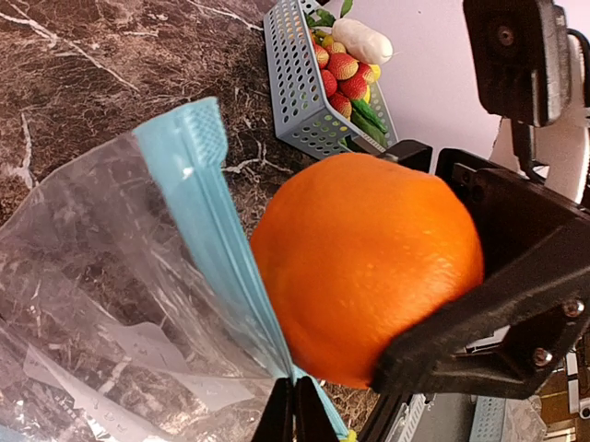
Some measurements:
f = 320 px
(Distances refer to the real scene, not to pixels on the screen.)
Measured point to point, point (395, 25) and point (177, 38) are 22 in apart.
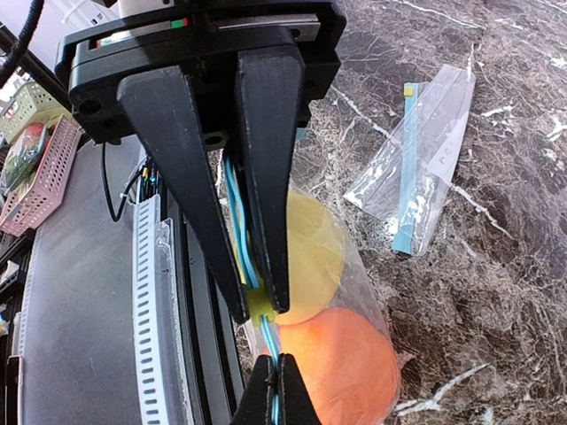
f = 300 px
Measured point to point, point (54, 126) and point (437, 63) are 33 in apart.
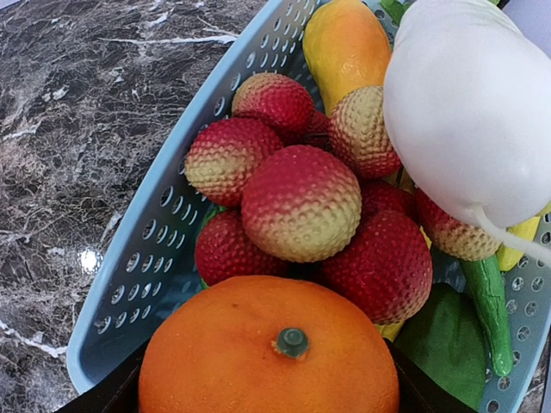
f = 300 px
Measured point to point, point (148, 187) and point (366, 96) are 3 in apart.
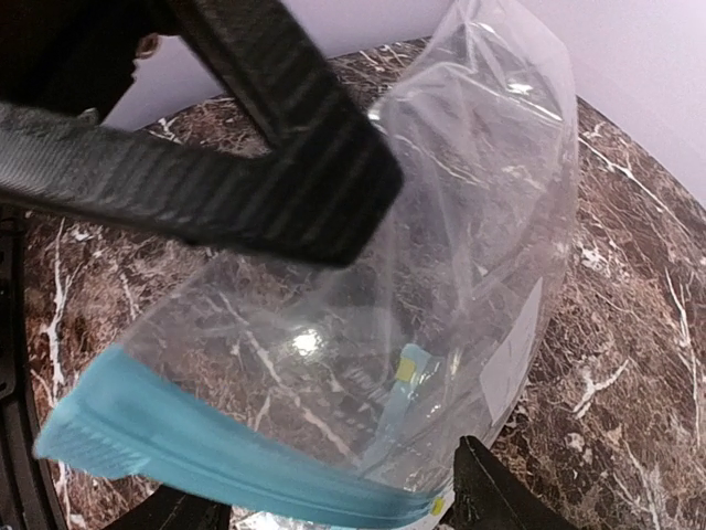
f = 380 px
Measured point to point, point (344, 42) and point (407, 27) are 5 in apart.
